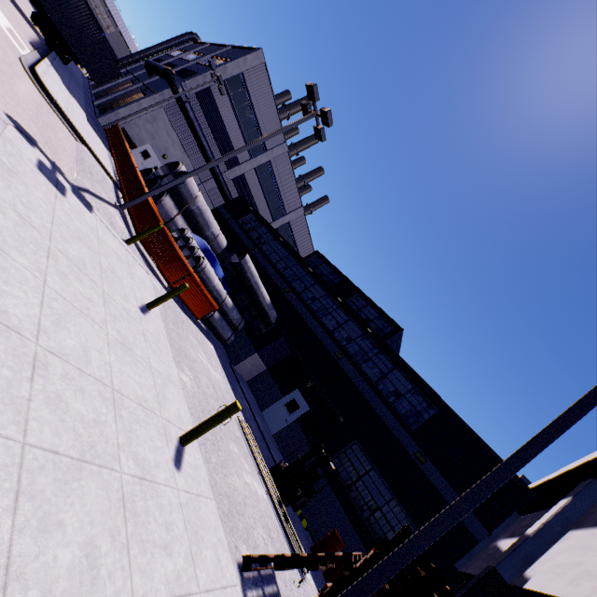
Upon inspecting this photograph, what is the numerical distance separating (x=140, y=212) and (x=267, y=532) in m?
12.9

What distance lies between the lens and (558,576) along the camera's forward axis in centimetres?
781

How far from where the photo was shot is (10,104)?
7.84 metres

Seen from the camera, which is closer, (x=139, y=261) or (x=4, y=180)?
(x=4, y=180)

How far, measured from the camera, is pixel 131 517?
10.7 feet

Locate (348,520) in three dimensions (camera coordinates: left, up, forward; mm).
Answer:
(-1934, -8623, 11570)

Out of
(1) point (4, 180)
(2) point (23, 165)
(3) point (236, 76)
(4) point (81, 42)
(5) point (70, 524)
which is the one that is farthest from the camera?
(3) point (236, 76)

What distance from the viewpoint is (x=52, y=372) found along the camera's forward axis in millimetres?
3387

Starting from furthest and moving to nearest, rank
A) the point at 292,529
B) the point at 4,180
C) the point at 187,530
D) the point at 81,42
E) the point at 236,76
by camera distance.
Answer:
the point at 236,76 → the point at 81,42 → the point at 292,529 → the point at 4,180 → the point at 187,530

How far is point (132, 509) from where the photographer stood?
3.36 metres

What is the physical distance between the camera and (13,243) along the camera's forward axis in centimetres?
405

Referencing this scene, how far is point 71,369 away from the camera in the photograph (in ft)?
12.2

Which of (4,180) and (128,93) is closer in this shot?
(4,180)

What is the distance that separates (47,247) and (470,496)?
23.9 ft

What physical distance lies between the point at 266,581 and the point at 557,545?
10202mm

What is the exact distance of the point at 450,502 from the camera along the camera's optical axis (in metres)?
11.2

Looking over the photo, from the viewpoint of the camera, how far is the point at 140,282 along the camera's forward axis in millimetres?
8773

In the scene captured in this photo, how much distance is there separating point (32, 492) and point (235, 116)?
32.3m

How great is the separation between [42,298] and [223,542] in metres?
4.59

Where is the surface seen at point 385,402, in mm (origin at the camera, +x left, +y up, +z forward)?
(-4109, -4900, 14062)

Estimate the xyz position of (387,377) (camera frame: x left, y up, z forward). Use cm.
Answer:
(-446, -395, 1495)

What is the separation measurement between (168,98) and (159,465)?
27.7 m

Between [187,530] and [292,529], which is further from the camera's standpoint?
[292,529]
